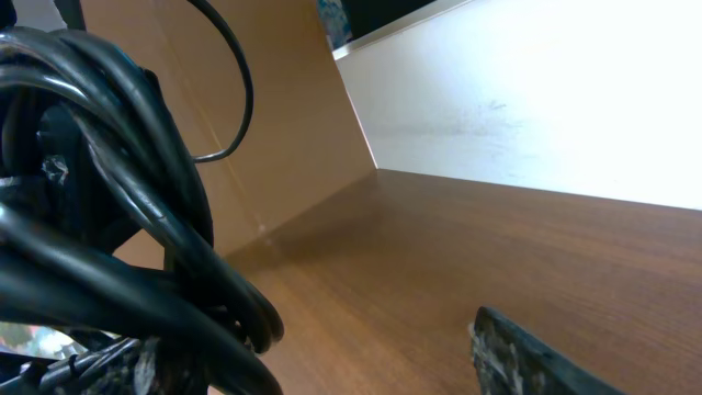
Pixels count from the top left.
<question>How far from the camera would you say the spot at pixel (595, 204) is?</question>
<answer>22.7 inches</answer>
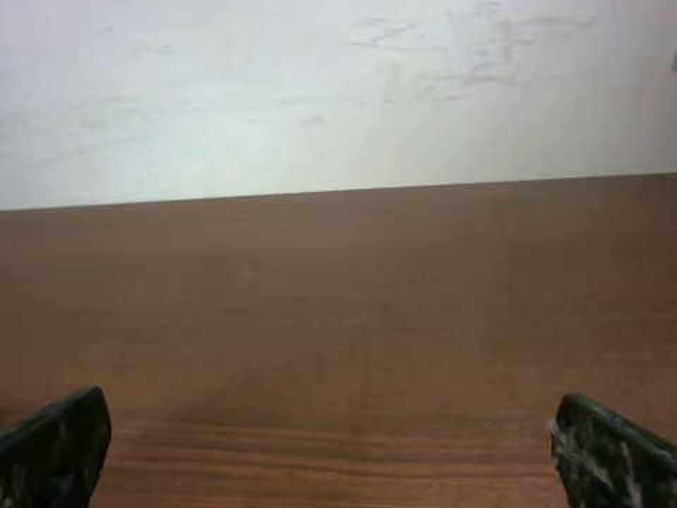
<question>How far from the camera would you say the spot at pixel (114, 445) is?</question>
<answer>11.8 inches</answer>
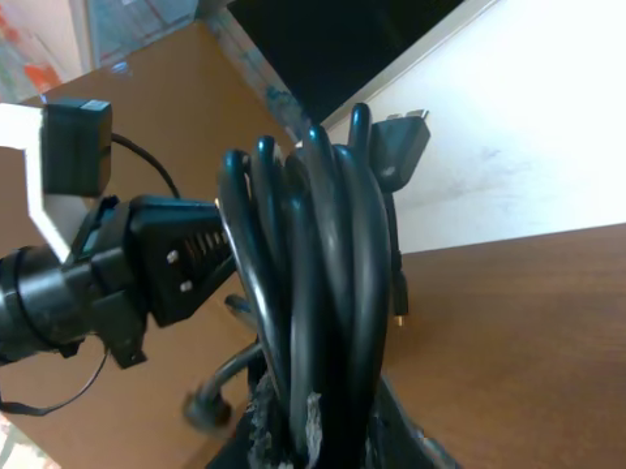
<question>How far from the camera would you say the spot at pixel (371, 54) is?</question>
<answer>33.1 inches</answer>
